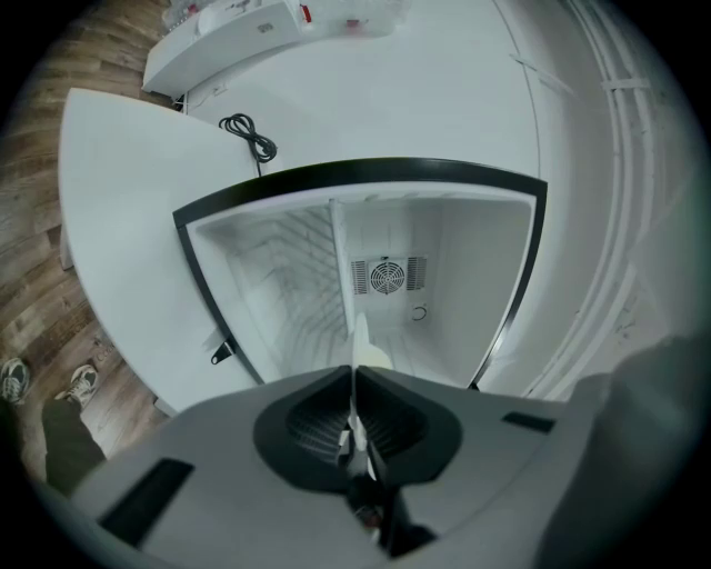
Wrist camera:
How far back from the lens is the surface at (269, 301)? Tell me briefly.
Depth: 31.0 cm.

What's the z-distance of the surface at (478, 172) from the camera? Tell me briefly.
Around 12.0 cm.

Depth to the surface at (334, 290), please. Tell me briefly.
Roughly 41.3 cm from the viewpoint.

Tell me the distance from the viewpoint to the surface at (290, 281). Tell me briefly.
It's about 39.7 cm away.

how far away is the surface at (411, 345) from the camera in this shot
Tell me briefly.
41.3 cm, roughly.

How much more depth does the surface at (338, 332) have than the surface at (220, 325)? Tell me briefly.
26.1 cm behind.

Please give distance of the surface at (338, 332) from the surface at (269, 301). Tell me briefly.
It comes to 22.9 cm.

